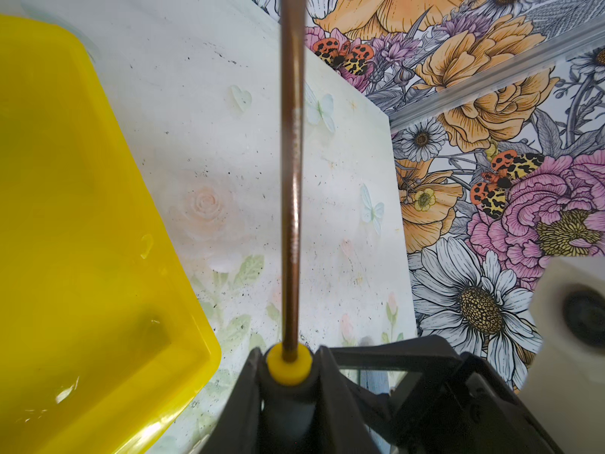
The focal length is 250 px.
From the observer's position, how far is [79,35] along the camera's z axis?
0.215 m

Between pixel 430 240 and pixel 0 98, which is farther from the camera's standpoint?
pixel 430 240

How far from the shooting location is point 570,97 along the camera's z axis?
558 millimetres

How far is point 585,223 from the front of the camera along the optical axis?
538 mm

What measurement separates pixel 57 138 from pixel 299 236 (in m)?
0.237

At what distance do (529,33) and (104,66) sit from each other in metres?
0.763

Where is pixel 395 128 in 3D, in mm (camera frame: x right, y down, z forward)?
(291, -290, 807)

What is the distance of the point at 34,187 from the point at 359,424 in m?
0.251

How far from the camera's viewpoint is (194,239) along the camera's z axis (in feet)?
0.879

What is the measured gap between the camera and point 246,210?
325 mm

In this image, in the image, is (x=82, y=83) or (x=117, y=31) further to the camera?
(x=117, y=31)

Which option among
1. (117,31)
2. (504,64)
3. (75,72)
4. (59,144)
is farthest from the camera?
(504,64)

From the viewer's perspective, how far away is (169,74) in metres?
0.273

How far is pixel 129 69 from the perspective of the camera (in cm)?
24.2

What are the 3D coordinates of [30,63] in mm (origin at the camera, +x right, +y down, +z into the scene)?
(-169, -95, 146)

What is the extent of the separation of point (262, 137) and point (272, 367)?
0.332 m

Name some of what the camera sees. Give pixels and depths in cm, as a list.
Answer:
- screwdriver (292, 197): 6.1 cm

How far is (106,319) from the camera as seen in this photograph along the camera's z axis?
20.1 centimetres
